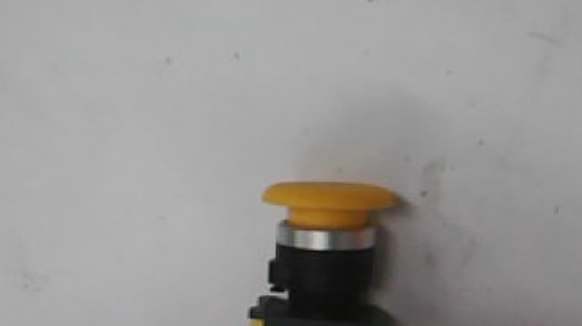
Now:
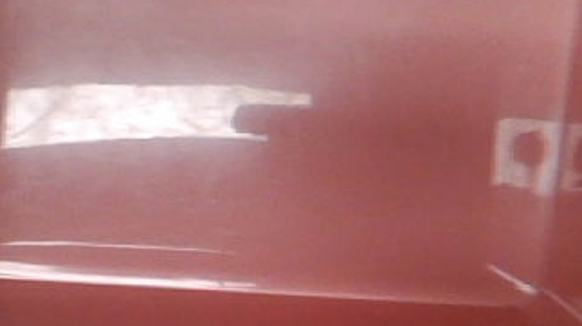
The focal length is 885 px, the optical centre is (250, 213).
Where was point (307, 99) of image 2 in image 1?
out of view
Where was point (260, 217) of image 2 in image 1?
out of view
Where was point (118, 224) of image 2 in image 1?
out of view
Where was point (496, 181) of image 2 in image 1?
out of view
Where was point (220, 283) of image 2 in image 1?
out of view
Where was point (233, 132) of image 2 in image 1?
out of view
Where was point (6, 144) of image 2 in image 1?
out of view
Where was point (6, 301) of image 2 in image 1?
out of view
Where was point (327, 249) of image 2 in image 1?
out of view
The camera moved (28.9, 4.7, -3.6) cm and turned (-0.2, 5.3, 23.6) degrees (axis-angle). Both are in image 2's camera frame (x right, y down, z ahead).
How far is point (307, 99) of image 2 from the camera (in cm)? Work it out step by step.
Same point in image 1: out of view, so can't triangulate
Depth by eye ≈ 29.6 cm
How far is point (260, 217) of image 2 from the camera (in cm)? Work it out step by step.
Same point in image 1: out of view, so can't triangulate
Depth by eye ≈ 30.0 cm
